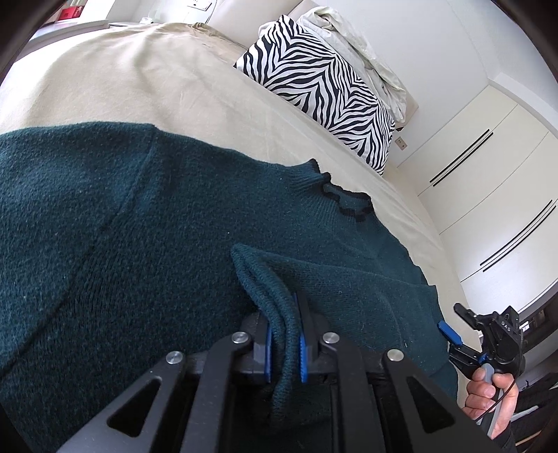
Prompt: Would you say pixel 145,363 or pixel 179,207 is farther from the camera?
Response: pixel 179,207

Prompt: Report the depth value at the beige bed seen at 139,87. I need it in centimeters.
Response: 14.4 centimeters

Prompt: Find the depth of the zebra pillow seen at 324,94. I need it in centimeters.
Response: 48.2 centimeters

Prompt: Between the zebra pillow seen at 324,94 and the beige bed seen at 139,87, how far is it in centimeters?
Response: 49.6 centimeters

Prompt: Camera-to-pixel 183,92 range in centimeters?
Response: 19.1 centimeters

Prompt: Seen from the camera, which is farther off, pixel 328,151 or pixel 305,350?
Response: pixel 328,151

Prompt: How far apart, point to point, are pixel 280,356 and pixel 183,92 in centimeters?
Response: 27.6 centimeters

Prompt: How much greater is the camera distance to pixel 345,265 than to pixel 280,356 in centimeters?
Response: 11.2 centimeters

